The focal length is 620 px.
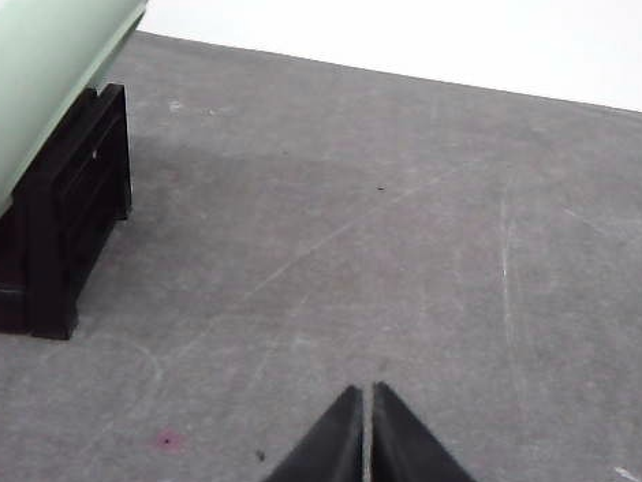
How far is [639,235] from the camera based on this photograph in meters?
0.446

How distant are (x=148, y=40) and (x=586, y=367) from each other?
548 mm

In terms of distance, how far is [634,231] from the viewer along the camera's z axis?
0.451 m

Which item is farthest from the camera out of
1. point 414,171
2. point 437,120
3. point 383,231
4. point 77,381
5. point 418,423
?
point 437,120

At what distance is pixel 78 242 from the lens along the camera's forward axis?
0.298 m

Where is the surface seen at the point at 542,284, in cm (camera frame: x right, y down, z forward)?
(13.8, 2.7, 37.4)

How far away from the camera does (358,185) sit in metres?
0.455

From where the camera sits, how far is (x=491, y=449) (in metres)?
0.260

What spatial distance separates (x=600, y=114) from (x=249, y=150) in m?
0.433

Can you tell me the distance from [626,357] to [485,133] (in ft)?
1.020

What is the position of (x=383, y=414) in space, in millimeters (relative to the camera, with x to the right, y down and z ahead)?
(11, 31, 108)

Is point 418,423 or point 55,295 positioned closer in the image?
point 418,423

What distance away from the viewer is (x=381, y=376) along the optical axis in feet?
0.953

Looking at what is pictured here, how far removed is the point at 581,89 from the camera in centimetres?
68.8

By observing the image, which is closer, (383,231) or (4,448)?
(4,448)

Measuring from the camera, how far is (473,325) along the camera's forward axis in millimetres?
332

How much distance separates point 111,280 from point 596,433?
0.249 m

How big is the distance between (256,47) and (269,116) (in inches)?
7.15

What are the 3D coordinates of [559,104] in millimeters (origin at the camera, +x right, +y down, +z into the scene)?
(272, -156, 695)

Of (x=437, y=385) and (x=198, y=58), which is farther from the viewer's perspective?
(x=198, y=58)

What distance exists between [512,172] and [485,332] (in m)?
0.226

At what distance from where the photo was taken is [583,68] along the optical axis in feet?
2.220

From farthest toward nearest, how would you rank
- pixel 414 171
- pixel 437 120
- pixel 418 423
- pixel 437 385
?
1. pixel 437 120
2. pixel 414 171
3. pixel 437 385
4. pixel 418 423
